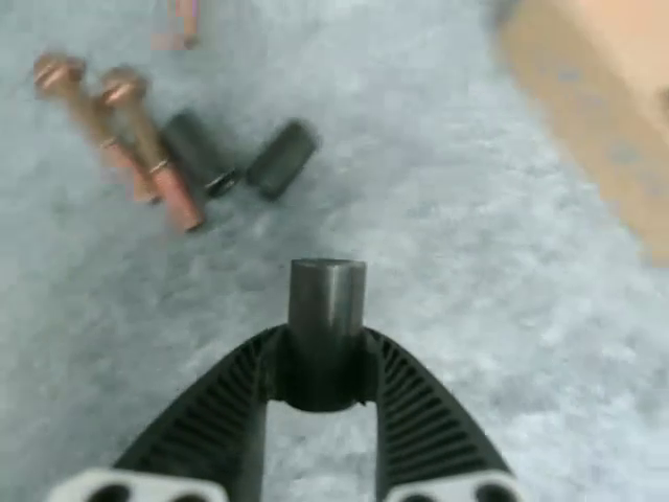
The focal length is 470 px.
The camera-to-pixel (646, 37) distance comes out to 274 mm.
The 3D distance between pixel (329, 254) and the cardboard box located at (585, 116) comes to 140 mm.
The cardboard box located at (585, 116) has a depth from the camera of 227 mm.
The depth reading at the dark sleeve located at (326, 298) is 110 mm.
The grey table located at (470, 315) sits 210 mm from the camera.
